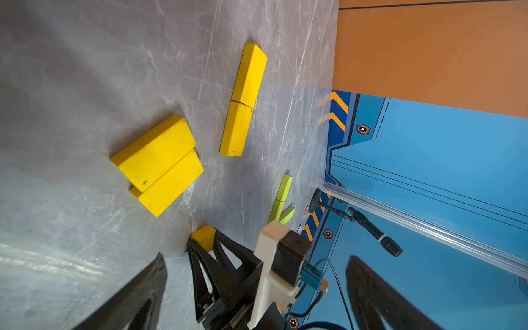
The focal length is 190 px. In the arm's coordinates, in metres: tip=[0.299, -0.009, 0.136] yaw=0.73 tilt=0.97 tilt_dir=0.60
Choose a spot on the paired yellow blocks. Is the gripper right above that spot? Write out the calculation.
Paired yellow blocks: at (157, 163)
Spot straight below the gripper: (147, 186)
Error right in the image ≈ 0.013 m
Error up in the image ≈ 0.013 m
Image right, in the arm's axes = (cos(yaw), sin(yaw)) = (cos(0.73), sin(0.73)) = (0.745, 0.667)
Image up, in the arm's axes = (-sin(yaw), cos(yaw)) = (-0.667, 0.745)
Move = error right * image right + error up * image up = 0.013 * (0.745, 0.667) + 0.013 * (-0.667, 0.745) = (0.001, 0.018) m
Target = tip + move = (0.299, -0.009) + (0.001, 0.018) = (0.300, 0.009) m
Length of the move = sqrt(0.001^2 + 0.018^2) = 0.018 m
Lined up (within 0.02 m)? 0.018 < 0.02, so yes
